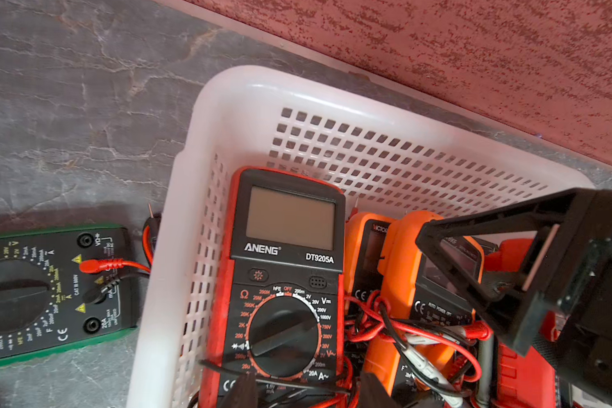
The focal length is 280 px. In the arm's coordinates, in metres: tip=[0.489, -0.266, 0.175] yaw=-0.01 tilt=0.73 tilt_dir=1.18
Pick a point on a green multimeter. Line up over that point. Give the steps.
Green multimeter: pixel (21, 294)
Where the gripper would land: (266, 346)
Gap right in the image: about -0.150 m
Gap up in the image: about 0.028 m
Image right, in the arm's axes = (cos(yaw), sin(yaw)) = (cos(-0.01), sin(-0.01)) = (1.000, -0.010)
Image up, in the arm's axes = (-sin(yaw), cos(yaw)) = (0.010, 1.000)
Move = gap right * image right + gap up * image up = -0.150 * (1.000, -0.010) + 0.028 * (0.010, 1.000) = (-0.150, 0.030) m
New position = tip + move = (0.489, -0.266) + (-0.150, 0.030) = (0.339, -0.236) m
Distance to move = sqrt((-0.150)^2 + 0.030^2) = 0.153 m
Lined up to begin with (within 0.02 m)? 0.153 >= 0.02, so no
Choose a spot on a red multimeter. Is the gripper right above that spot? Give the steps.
Red multimeter: pixel (285, 286)
Where the gripper would land: (266, 346)
Gap right in the image: about 0.013 m
Gap up in the image: about 0.034 m
Image right, in the arm's axes = (cos(yaw), sin(yaw)) = (cos(-0.01), sin(-0.01)) = (1.000, -0.010)
Image up, in the arm's axes = (-sin(yaw), cos(yaw)) = (0.010, 1.000)
Move = gap right * image right + gap up * image up = 0.013 * (1.000, -0.010) + 0.034 * (0.010, 1.000) = (0.013, 0.034) m
New position = tip + move = (0.489, -0.266) + (0.013, 0.034) = (0.502, -0.232) m
Distance to move = sqrt(0.013^2 + 0.034^2) = 0.036 m
Lined up (within 0.02 m)? 0.036 >= 0.02, so no
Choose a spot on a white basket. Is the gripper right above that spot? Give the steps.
White basket: pixel (214, 128)
Where the gripper would land: (266, 346)
Gap right in the image: about -0.037 m
Gap up in the image: about 0.120 m
Image right, in the arm's axes = (cos(yaw), sin(yaw)) = (cos(-0.01), sin(-0.01)) = (1.000, -0.010)
Image up, in the arm's axes = (-sin(yaw), cos(yaw)) = (0.010, 1.000)
Move = gap right * image right + gap up * image up = -0.037 * (1.000, -0.010) + 0.120 * (0.010, 1.000) = (-0.036, 0.120) m
New position = tip + move = (0.489, -0.266) + (-0.036, 0.120) = (0.453, -0.146) m
Distance to move = sqrt((-0.036)^2 + 0.120^2) = 0.125 m
Lined up (within 0.02 m)? 0.125 >= 0.02, so no
